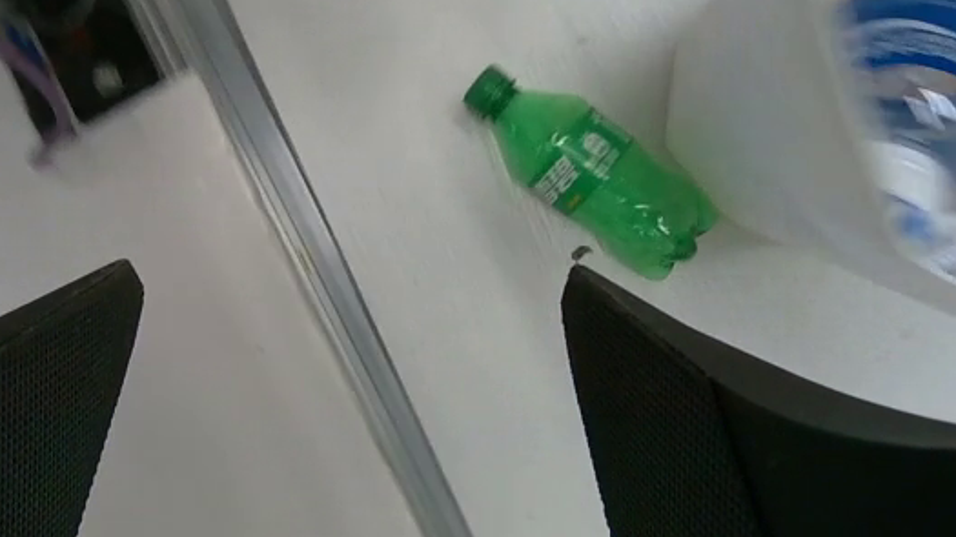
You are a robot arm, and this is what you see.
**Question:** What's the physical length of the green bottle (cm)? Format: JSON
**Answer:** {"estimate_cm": 16.0}

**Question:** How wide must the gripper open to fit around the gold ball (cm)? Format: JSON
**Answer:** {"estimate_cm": null}

